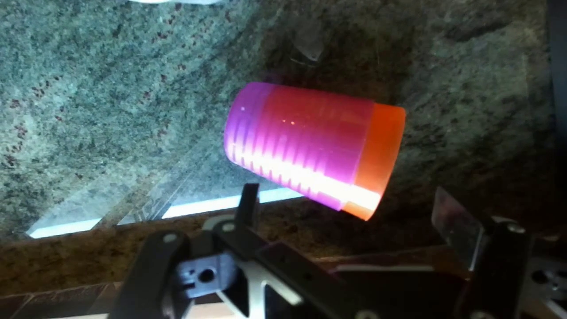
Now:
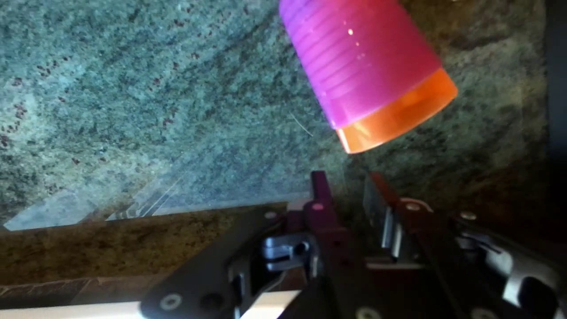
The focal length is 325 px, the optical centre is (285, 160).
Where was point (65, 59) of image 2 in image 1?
[57, 79]
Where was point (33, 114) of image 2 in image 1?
[33, 133]
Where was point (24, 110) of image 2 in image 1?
[24, 131]
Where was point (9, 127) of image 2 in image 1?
[13, 148]
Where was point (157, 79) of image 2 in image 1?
[147, 93]
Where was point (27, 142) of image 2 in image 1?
[32, 161]
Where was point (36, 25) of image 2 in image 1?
[25, 47]
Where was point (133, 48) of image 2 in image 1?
[121, 64]
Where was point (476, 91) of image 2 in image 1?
[474, 84]
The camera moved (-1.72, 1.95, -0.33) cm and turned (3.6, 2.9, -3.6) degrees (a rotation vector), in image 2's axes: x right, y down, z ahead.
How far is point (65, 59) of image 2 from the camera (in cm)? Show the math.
Same point in image 1: (57, 79)
Lens distortion: small
Corrected for the turn = (57, 79) rotated by (-3.6, -2.9, 3.6) degrees = (40, 83)
Shift in x = 40 − 65 = -25 px
Pixels from centre = 40 − 285 = -245 px
Depth = (focal length × move right − pixels from centre × move ahead) / shift = (325 × (-1.72) − (-245) × (-0.33)) / (-25) = (-559 − 80.85) / (-25) = -639.85 / (-25) = 25.6 cm
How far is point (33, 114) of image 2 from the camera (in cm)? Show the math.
Same point in image 1: (33, 133)
Lens distortion: small
Corrected for the turn = (33, 133) rotated by (-3.6, -2.9, 3.6) degrees = (9, 136)
Shift in x = 9 − 33 = -24 px
Pixels from centre = 9 − 285 = -276 px
Depth = (focal length × move right − pixels from centre × move ahead) / shift = (325 × (-1.72) − (-276) × (-0.33)) / (-24) = (-559 − 91.08) / (-24) = -650.08 / (-24) = 27.1 cm
